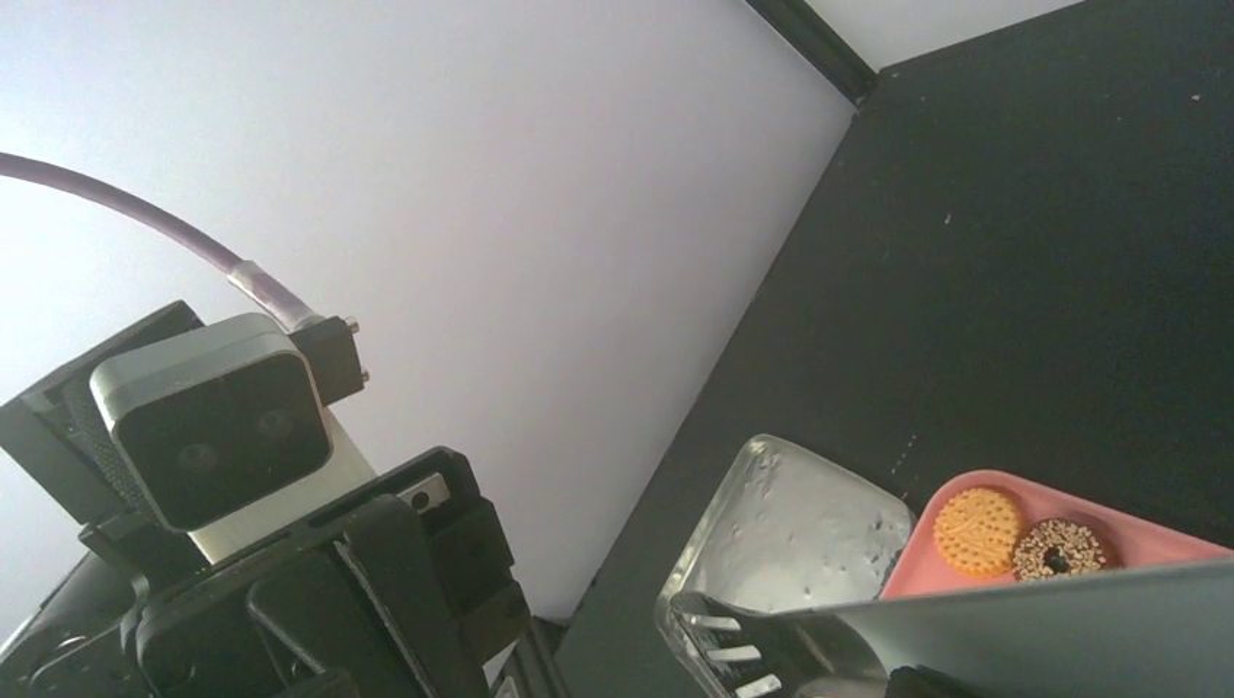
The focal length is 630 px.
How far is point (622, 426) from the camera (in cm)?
71.6
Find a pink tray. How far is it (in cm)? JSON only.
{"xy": [1150, 544], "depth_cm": 28.2}
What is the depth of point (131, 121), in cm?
51.6
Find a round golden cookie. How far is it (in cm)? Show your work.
Location: (978, 522)
Edges: (963, 574), (989, 489)
Span in pixels = √((989 − 963)² + (574 − 489)²) = 89 px
Physical span ≈ 4.8 cm
Depth = focal length × physical span / span in pixels = 630 × 4.8 / 89 = 34.0 cm
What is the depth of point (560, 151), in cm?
64.2
